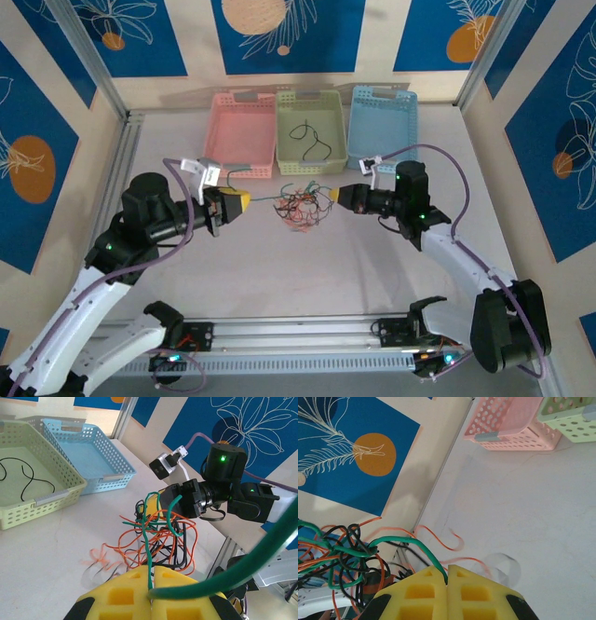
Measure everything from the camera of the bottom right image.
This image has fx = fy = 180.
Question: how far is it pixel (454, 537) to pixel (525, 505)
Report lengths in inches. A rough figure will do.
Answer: 8 in

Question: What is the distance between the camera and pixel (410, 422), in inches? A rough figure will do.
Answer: 28 in

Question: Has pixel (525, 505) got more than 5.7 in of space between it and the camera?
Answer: yes

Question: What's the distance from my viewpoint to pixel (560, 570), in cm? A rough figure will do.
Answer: 24 cm

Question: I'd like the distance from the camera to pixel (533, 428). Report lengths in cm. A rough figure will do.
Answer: 27 cm

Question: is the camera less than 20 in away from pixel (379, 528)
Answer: no

